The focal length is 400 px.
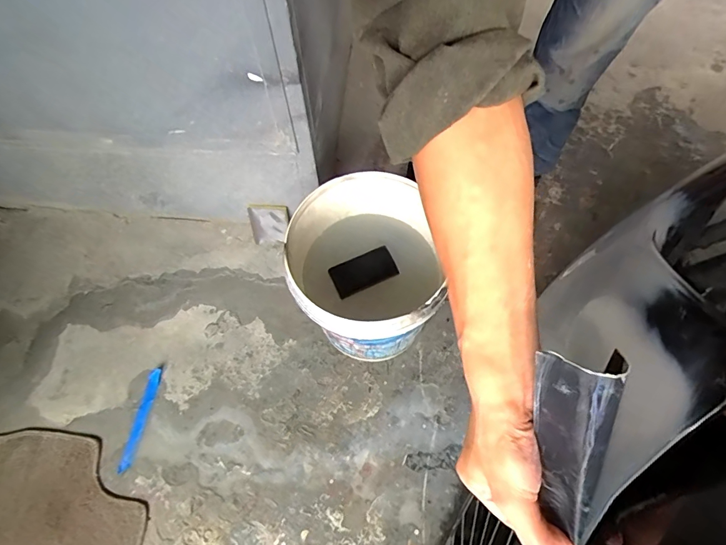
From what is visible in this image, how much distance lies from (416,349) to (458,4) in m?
0.798

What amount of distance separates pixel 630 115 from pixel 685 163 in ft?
0.683

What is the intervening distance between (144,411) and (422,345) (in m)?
0.654

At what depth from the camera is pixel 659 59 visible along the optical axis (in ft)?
4.237

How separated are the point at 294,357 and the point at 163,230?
47.6cm

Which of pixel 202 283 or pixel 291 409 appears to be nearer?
pixel 291 409

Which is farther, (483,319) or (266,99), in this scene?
(266,99)

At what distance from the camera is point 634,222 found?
433 millimetres

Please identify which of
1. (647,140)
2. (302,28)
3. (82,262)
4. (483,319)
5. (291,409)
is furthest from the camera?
(647,140)

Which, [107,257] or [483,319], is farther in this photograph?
[107,257]

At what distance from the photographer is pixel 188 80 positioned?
2.089ft

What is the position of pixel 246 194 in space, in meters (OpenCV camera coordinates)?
(-0.268, -0.179, 0.922)

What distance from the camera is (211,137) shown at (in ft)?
2.553

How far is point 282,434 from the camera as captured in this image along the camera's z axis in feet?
2.908

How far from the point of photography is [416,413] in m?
0.901

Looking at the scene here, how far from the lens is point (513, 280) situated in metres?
0.271

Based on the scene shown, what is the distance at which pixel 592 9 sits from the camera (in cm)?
56.8

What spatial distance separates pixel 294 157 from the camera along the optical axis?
809 millimetres

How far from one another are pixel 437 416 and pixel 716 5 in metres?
1.653

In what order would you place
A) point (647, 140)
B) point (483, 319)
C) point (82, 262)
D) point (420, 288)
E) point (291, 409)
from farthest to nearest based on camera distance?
point (647, 140) > point (82, 262) > point (291, 409) > point (420, 288) > point (483, 319)

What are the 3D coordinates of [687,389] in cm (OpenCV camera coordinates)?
(18.7, 6.7, 23.1)

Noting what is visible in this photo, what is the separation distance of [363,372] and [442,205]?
71.3cm

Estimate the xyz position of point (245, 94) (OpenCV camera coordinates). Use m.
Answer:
(-0.199, -0.303, 0.681)
